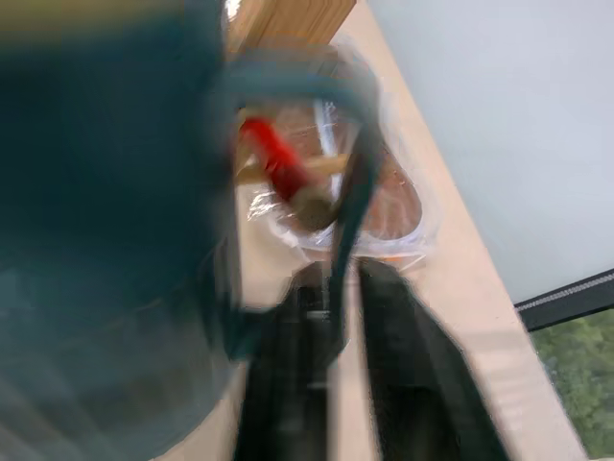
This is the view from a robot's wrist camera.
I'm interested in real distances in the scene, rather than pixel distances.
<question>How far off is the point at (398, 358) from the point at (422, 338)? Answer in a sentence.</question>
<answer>The Euclidean distance from the point at (422, 338) to the point at (398, 358) measures 0.6 centimeters.</answer>
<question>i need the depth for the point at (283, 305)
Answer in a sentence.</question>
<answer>The range from the camera to the point at (283, 305) is 7.4 centimeters.</answer>
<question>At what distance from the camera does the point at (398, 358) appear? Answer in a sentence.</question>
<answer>Judging by eye, the point at (398, 358) is 6.5 centimeters from the camera.</answer>
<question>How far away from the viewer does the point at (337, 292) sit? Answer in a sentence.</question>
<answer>Seen from the camera, the point at (337, 292) lies at a depth of 8.5 centimeters.</answer>
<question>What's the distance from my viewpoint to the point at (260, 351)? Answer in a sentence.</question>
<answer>The point at (260, 351) lies at roughly 6.5 centimeters from the camera.</answer>
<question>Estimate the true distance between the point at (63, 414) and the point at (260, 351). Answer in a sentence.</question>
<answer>From the point at (63, 414) to the point at (260, 351) it is 4.1 centimeters.</answer>
